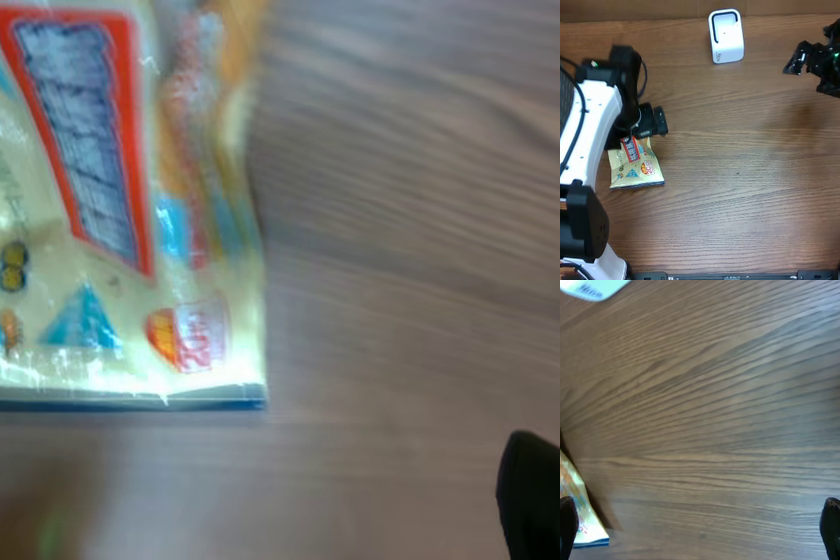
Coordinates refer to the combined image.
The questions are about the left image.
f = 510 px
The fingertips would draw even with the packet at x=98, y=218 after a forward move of 9.2 centimetres.
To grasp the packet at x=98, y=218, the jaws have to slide left.
